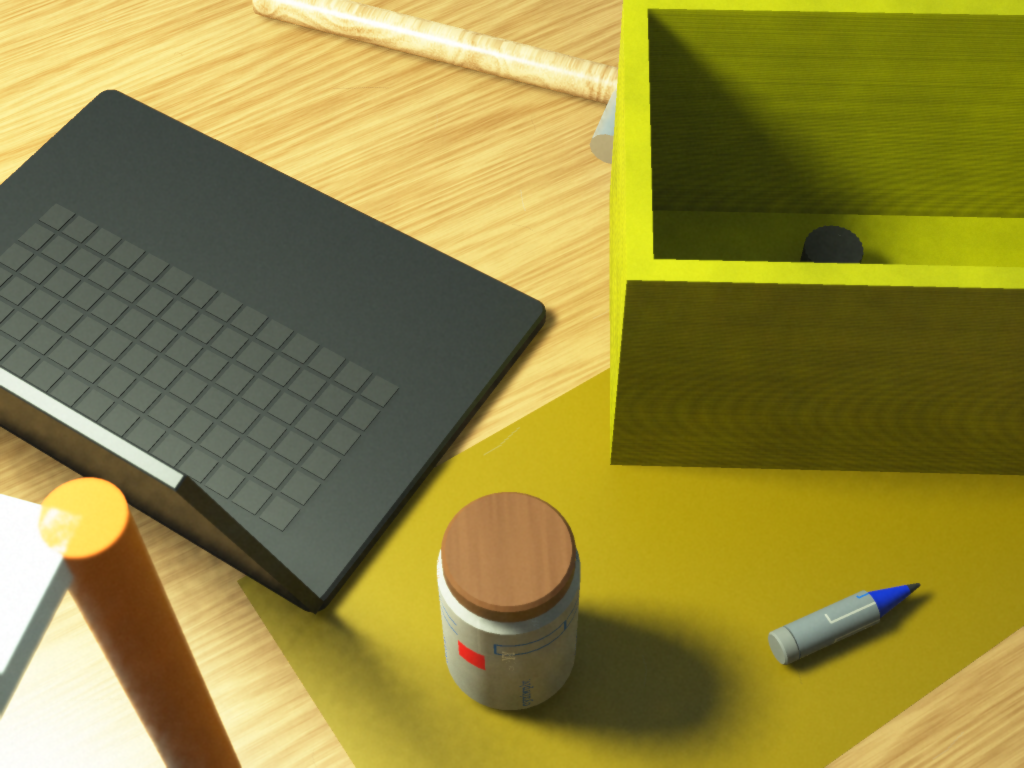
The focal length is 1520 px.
Prompt: What is the distance between the camera and the marker located at <834, 622>? No need to be exact.
Response: roughly 79 centimeters

Prompt: The laptop located at <236, 344> is how far from the camera? No need to be exact.
Response: roughly 90 centimeters

Prompt: Give me the direct distance from the laptop located at <236, 344> to the marker located at <834, 622>. No need to be exact.
Response: roughly 38 centimeters

